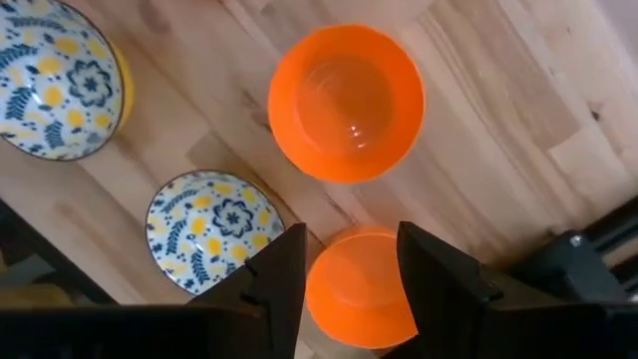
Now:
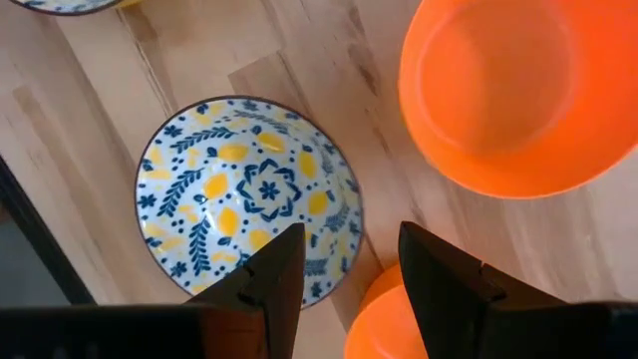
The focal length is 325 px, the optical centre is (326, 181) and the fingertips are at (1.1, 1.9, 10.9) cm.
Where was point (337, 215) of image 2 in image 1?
[276, 221]
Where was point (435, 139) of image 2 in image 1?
[320, 155]
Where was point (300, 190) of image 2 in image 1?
[252, 212]
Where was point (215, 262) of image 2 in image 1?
[212, 274]
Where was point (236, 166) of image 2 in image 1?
[207, 209]
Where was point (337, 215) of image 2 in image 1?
[275, 221]
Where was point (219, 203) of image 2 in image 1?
[204, 236]
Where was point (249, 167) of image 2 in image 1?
[215, 207]
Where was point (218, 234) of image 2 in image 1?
[209, 256]
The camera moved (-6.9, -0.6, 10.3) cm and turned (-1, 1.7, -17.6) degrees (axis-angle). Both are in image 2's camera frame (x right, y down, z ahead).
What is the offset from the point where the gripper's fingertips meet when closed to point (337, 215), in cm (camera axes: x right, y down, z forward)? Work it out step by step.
Same point in image 1: (276, 221)
Lens distortion: small
Without the rotation = (276, 221) rotated by (1, -1.7, 17.6) degrees = (257, 197)
Disparity in x = 257 - 337 = -80 px
Pixels from centre = 257 - 326 = -69 px
Depth = (focal length · move right - pixels from centre · move ahead) / disparity = (325 · (-6.9) - (-69) · 10.3) / (-80) = (-2242.5 - (-710.7)) / (-80) = -1531.8 / (-80) = 19.1 cm
Right of the camera = (x - centre x) · depth / focal length = (337 - 326) · 19.1 / 325 = 0.6 cm
Down from the camera = (y - centre y) · depth / focal length = (215 - 181) · 19.1 / 325 = 2.0 cm
From the fingertips = (right, down, depth) - fingertips = (0.6, 2.0, 19.1) - (1.1, 1.9, 10.9) = (-0.5, 0.1, 8.2) cm
Would closing now pinch that exact spot? no
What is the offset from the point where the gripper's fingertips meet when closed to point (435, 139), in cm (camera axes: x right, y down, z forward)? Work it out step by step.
Same point in image 1: (320, 155)
Lens distortion: small
Without the rotation = (320, 155) rotated by (1, -1.7, 17.6) degrees = (320, 147)
Disparity in x = 320 - 435 = -115 px
Pixels from centre = 320 - 326 = -6 px
Depth = (focal length · move right - pixels from centre · move ahead) / disparity = (325 · (-6.9) - (-6) · 10.3) / (-115) = (-2242.5 - (-61.8)) / (-115) = -2180.7 / (-115) = 19.0 cm
Right of the camera = (x - centre x) · depth / focal length = (435 - 326) · 19.0 / 325 = 6.4 cm
Down from the camera = (y - centre y) · depth / focal length = (139 - 181) · 19.0 / 325 = -2.5 cm
From the fingertips = (right, down, depth) - fingertips = (6.4, -2.5, 19.0) - (1.1, 1.9, 10.9) = (5.3, -4.4, 8.1) cm
Would closing now pinch that exact spot? no
